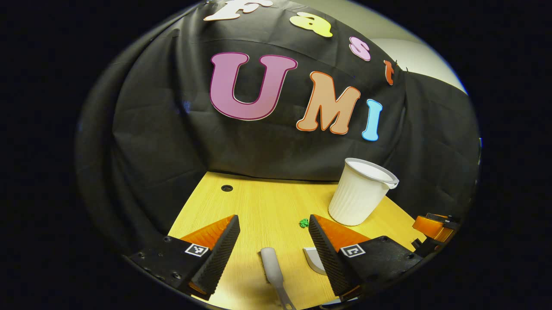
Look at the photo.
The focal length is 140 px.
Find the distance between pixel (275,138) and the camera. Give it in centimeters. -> 56.0 centimeters
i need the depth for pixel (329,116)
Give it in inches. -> 21.2 inches
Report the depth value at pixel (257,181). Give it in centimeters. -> 65.8 centimeters
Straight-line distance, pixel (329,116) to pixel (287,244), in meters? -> 0.572 meters
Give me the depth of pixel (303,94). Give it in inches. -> 19.0 inches
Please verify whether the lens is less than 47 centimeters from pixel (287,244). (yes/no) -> yes
